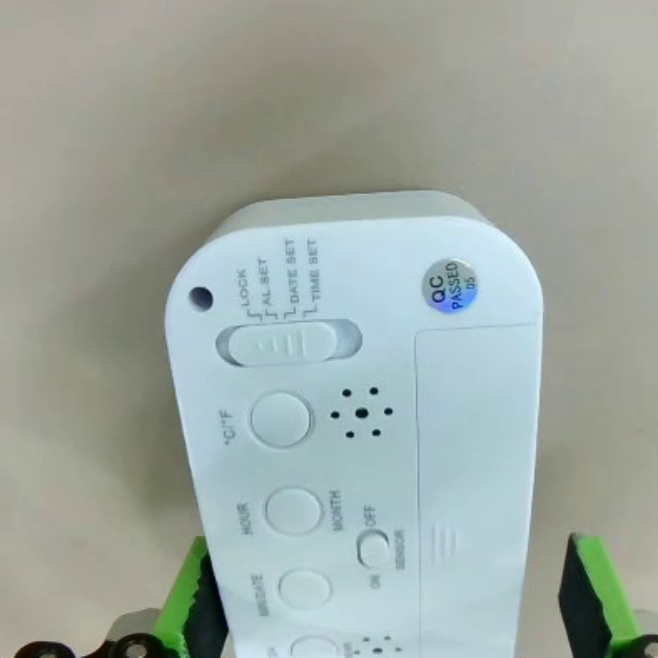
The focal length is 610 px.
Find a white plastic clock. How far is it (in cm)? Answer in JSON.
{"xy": [353, 336], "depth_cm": 10.7}
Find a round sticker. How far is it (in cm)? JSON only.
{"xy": [450, 286], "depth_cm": 10.4}
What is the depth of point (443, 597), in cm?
13.0
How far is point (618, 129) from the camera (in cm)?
13.7
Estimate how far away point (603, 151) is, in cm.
13.9
